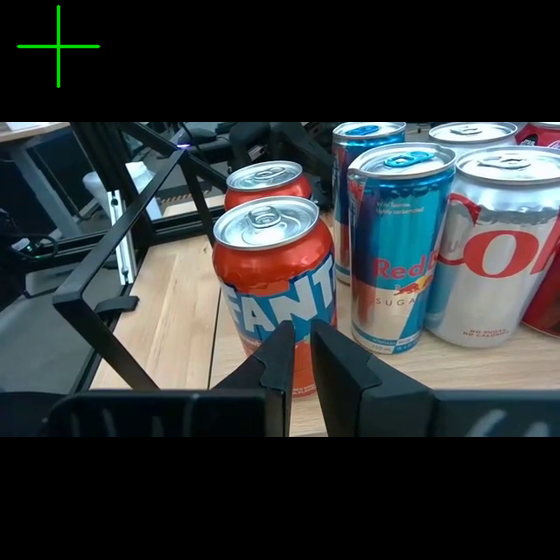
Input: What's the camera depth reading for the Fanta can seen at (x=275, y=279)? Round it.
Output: 13 cm
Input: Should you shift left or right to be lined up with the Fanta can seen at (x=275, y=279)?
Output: left
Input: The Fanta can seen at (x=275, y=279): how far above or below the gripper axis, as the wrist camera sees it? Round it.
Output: up by 1 cm
